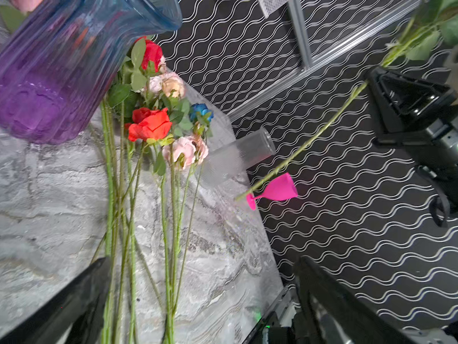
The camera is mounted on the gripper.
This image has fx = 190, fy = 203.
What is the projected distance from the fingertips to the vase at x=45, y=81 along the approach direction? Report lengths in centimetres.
13.9 cm

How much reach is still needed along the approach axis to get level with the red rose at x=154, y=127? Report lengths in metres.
0.249 m

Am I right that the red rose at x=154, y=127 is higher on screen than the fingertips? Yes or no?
Yes

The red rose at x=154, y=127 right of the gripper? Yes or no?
No

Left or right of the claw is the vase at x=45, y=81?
Left

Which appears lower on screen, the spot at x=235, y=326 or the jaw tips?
The spot at x=235, y=326

